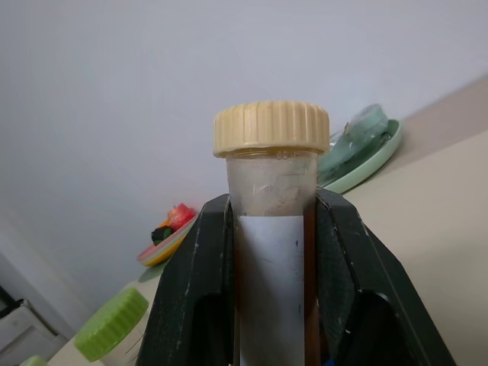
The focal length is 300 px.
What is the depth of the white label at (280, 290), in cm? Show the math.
Actual span: about 1.7 cm
Opposite edges: (239, 291), (303, 290)
Apparent span = sqrt((303 - 239)^2 + (291 - 290)^2) = 64 px
Distance = focal length * actual span / apparent span = 300 * 1.7 / 64 = 8.0 cm
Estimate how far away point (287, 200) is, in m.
0.075
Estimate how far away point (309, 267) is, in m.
0.078
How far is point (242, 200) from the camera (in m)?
0.079
